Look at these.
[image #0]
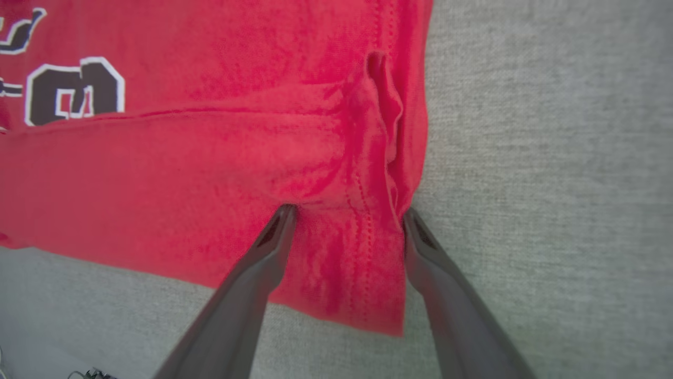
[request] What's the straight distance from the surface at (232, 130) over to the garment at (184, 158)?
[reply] 0.029 m.
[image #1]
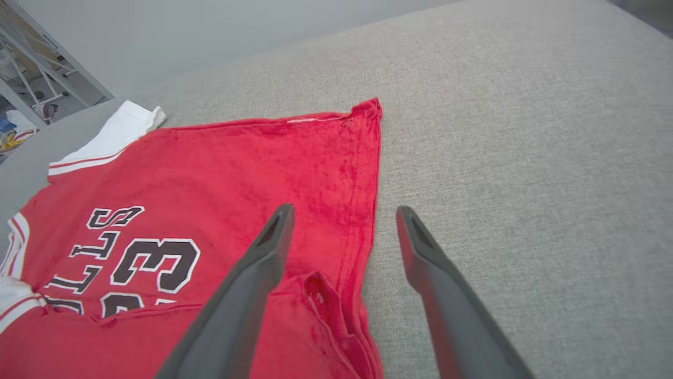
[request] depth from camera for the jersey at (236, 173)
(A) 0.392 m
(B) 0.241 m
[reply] B
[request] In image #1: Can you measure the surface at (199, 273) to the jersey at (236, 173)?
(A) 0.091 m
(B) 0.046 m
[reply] A
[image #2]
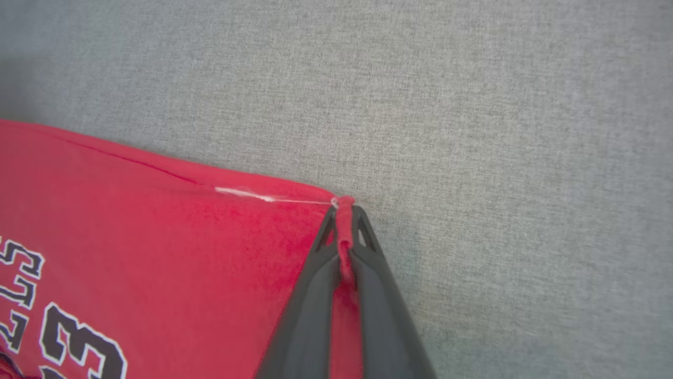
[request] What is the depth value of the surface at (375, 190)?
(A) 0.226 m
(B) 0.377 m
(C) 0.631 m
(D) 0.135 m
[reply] D
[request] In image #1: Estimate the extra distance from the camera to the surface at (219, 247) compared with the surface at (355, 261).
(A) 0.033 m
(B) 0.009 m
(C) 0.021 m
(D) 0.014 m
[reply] A
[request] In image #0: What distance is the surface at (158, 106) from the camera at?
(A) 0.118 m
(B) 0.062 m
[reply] A
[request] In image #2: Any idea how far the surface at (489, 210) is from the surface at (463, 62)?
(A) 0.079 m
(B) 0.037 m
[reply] A
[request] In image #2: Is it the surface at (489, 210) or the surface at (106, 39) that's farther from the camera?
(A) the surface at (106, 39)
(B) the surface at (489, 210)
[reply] A
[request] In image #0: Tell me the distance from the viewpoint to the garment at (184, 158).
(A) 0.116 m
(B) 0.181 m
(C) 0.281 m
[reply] A
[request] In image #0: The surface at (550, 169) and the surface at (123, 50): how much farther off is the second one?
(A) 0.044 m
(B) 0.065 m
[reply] A
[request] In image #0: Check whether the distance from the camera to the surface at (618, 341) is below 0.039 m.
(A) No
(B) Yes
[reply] A
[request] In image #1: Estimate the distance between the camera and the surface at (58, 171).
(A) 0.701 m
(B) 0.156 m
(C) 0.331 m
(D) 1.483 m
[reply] C
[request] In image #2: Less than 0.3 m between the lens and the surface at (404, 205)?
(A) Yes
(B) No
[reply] A
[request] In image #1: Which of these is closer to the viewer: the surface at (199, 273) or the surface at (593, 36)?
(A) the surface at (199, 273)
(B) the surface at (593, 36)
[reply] A
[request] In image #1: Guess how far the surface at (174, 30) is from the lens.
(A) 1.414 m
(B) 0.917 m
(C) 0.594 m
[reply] C
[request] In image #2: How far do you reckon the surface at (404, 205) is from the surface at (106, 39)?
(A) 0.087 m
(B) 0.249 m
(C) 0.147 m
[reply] B
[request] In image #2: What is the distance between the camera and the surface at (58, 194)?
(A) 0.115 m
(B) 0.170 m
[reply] B
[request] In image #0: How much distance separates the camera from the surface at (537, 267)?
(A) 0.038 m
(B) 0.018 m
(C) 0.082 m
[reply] C
